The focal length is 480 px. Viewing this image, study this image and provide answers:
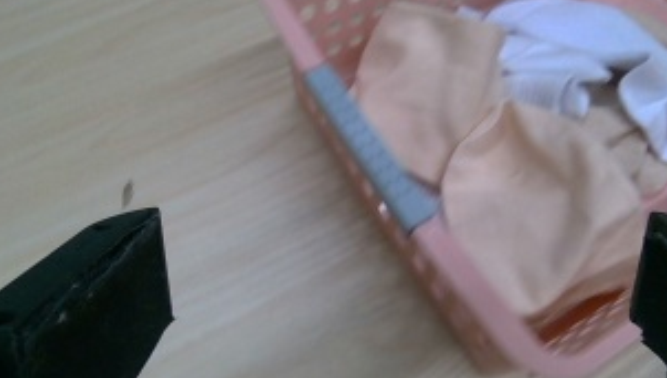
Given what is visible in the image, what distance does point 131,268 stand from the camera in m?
0.08

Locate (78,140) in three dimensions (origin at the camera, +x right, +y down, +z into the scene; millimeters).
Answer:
(-146, -28, 283)

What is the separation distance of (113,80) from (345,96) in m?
0.18

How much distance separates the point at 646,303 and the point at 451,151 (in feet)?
0.55

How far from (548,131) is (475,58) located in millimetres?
51

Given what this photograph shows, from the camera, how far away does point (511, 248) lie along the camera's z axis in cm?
21.8

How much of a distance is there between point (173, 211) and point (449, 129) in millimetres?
151

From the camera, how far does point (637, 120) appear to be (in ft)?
0.81

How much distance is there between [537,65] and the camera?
0.25 meters

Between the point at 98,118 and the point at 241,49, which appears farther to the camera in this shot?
the point at 241,49

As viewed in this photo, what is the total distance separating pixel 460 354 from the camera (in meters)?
0.22

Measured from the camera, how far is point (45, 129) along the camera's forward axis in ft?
0.94

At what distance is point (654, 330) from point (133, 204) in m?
0.25

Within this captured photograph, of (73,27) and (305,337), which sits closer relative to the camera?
(305,337)

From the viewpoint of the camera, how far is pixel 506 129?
0.784 ft

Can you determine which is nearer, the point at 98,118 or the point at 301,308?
the point at 301,308

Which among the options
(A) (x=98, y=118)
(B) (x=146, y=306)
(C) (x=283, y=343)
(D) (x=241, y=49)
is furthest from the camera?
(D) (x=241, y=49)

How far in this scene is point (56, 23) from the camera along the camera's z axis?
1.075 feet

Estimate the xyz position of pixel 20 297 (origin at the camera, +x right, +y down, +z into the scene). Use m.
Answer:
(-0.040, 0.014, 0.063)

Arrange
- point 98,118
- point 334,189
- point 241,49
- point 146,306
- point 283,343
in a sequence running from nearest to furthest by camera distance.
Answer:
point 146,306 → point 283,343 → point 334,189 → point 98,118 → point 241,49

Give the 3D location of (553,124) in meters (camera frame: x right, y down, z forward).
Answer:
(0.108, -0.032, 0.231)

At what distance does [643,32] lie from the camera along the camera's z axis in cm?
29.0

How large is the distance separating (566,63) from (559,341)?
5.70 inches
